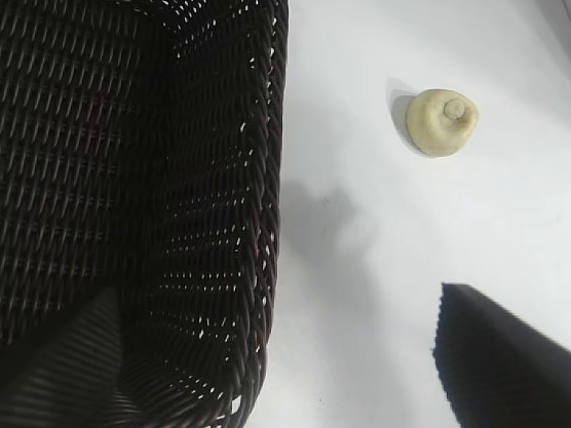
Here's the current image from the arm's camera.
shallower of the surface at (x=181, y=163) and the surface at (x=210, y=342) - the surface at (x=210, y=342)
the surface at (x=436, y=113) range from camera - 49.9 cm
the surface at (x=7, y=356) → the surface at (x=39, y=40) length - 33.5 cm
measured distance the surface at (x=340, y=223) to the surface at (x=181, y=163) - 15.5 cm
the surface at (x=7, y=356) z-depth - 8.6 cm
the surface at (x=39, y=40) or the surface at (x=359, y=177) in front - the surface at (x=39, y=40)
